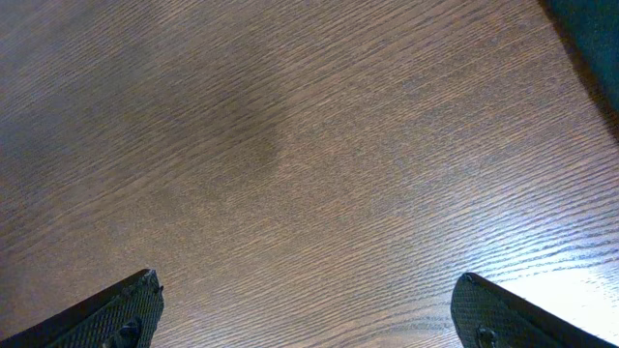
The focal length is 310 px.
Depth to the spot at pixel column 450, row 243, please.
Approx. 20.1 cm.
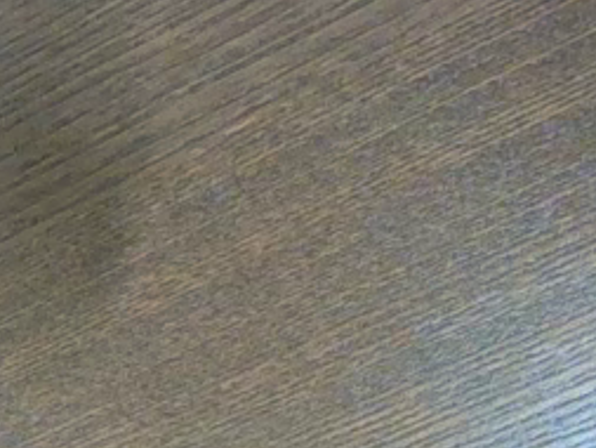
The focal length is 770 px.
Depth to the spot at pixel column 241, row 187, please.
Approx. 21.5 cm.
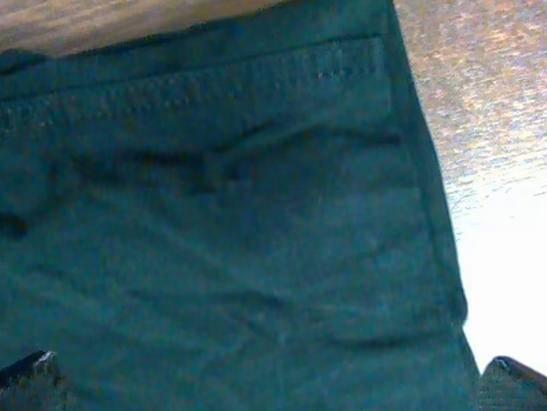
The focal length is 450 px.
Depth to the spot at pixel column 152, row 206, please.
Approx. 16.8 cm.
